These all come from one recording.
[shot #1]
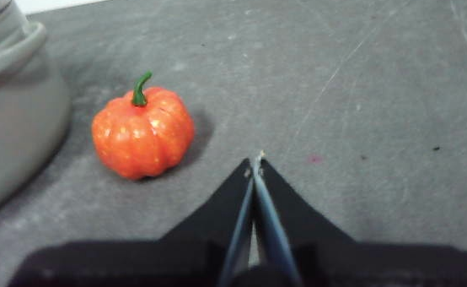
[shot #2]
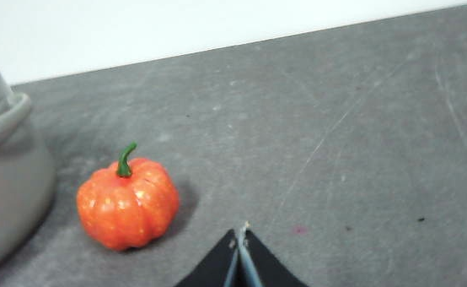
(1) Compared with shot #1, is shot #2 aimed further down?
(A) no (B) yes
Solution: A
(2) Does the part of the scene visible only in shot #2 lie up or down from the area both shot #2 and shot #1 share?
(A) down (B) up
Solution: B
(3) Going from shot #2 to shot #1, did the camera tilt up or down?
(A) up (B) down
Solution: B
